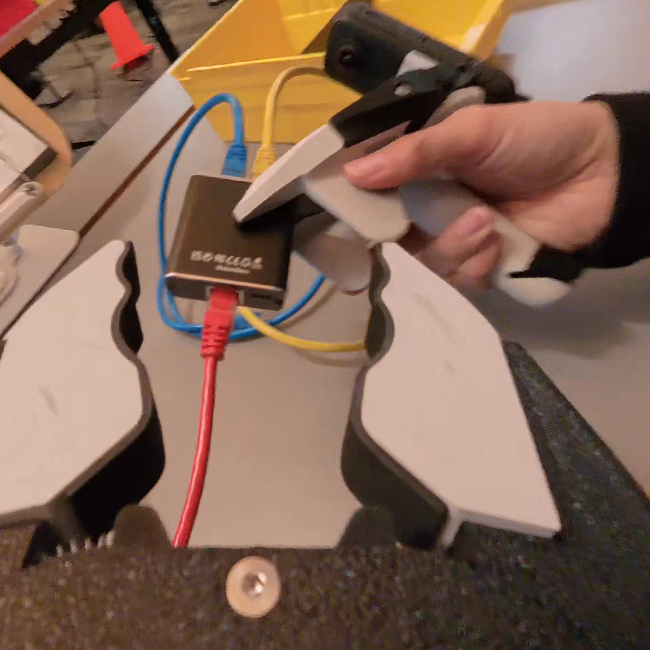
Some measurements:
Say whether pixel (25, 461) sits closer to the lens than pixel (456, 342) does.

Yes.

how far pixel (71, 391) from pixel (239, 415)
(Unit: centimeters) Number only.

24.1

quick check: pixel (436, 435) or pixel (160, 244) closer to cam?

pixel (436, 435)

What's the range from the camera to pixel (239, 415), in centimeters? Number only.

30.8

I'd like the distance from the camera to pixel (9, 341). (Unit: centimeters) Number only.

8.0

What is the distance between the camera and pixel (71, 391), in centimeters? Number only.

7.2

how far pixel (160, 244) from pixel (456, 342)
(Unit: centimeters) Number only.

39.7

